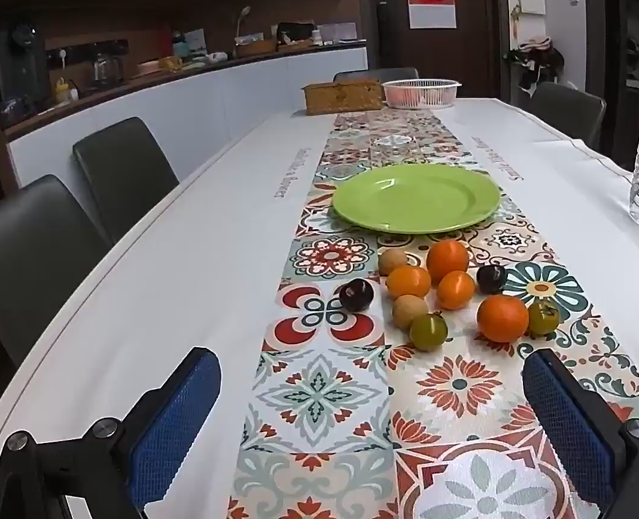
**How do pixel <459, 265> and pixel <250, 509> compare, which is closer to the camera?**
Pretty sure it's pixel <250, 509>.

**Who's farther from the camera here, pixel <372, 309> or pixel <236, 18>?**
I think pixel <236, 18>.

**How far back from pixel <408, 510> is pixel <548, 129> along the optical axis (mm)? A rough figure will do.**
Pixel <548, 129> is farther by 587 mm.

